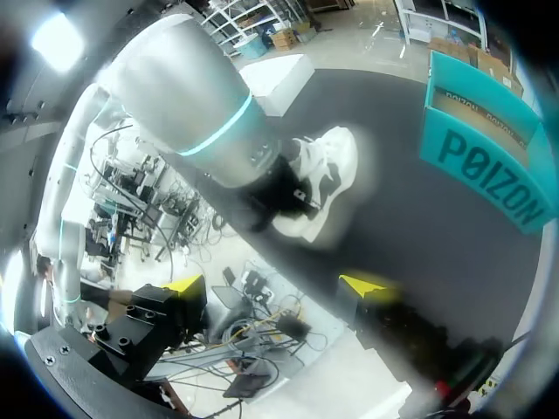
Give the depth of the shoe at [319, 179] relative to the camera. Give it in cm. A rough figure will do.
about 34 cm
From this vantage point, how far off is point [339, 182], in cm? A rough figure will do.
about 36 cm
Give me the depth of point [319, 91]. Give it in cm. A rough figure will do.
about 53 cm
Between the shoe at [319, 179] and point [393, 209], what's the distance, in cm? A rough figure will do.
about 17 cm
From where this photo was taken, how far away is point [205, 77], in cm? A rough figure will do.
about 10 cm
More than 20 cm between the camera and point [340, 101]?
yes
